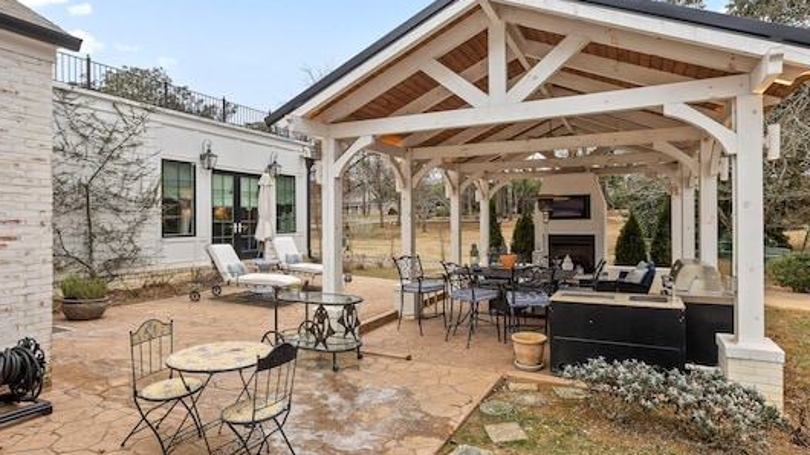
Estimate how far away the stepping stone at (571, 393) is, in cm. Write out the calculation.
Endpoints: (553, 392), (586, 394)
True size ≈ 31.2 cm
Size in the image = √((586 − 553)² + (394 − 392)²) = 33 px
Focal length ≈ 470 px
Depth = focal length × true size ÷ size in the image = 470 × 31.2 ÷ 33 = 444.4 cm
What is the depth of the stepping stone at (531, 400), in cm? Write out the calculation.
Endpoints: (513, 400), (545, 399)
True size ≈ 30.0 cm
Size in the image = √((545 − 513)² + (400 − 399)²) = 32 px
Depth = focal length × true size ÷ size in the image = 470 × 30.0 ÷ 32 = 440.6 cm
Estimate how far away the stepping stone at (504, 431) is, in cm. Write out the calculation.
Endpoints: (487, 436), (524, 431)
True size ≈ 29.5 cm
Size in the image = √((524 − 487)² + (436 − 431)²) = 37 px
Depth = focal length × true size ÷ size in the image = 470 × 29.5 ÷ 37 = 374.7 cm
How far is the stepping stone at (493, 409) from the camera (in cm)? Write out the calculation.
Endpoints: (478, 408), (513, 408)
True size ≈ 30.5 cm
Size in the image = 513 − 478 = 35 px
Depth = focal length × true size ÷ size in the image = 470 × 30.5 ÷ 35 = 409.6 cm
